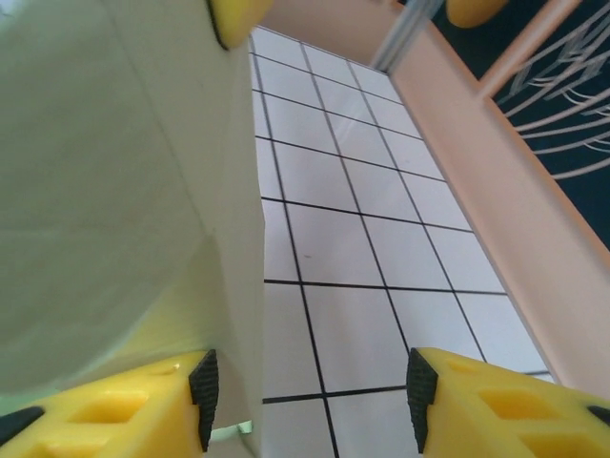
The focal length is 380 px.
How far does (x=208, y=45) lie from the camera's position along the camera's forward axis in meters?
0.081

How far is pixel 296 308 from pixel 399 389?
0.372ft

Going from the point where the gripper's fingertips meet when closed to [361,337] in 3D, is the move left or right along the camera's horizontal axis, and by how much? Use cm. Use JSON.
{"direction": "right", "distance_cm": 5.0}

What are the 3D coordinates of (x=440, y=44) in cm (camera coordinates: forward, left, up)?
(69.7, -25.4, 35.2)

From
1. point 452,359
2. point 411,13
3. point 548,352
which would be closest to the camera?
point 452,359

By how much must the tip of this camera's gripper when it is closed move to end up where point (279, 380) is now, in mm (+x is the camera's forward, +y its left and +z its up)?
(191, 21, -77)

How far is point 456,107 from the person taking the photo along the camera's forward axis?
64.5 cm

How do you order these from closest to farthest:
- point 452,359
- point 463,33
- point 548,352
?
point 452,359, point 548,352, point 463,33

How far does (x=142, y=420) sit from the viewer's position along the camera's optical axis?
60 mm

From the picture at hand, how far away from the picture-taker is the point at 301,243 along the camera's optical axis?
1.244ft

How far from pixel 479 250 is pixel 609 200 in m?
0.153

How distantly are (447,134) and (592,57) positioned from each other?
0.733 feet

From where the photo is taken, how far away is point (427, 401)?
8.1 cm

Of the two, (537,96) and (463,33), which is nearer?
(537,96)

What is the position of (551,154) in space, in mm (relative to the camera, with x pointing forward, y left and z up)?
(493, -326, 104)

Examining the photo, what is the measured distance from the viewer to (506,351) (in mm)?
415

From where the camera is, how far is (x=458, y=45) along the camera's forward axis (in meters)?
0.658

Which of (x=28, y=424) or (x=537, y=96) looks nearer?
(x=28, y=424)

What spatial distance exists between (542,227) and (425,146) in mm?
232

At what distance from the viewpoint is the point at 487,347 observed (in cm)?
40.6

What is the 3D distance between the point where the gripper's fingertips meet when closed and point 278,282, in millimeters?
246

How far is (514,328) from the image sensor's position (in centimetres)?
44.5

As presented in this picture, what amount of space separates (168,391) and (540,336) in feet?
1.691

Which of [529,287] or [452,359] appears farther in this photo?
[529,287]

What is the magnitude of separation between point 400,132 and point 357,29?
27.4cm

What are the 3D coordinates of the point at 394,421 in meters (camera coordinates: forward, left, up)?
(0.305, -0.073, -0.153)

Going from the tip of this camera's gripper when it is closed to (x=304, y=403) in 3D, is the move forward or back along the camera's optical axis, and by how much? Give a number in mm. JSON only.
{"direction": "forward", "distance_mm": 189}
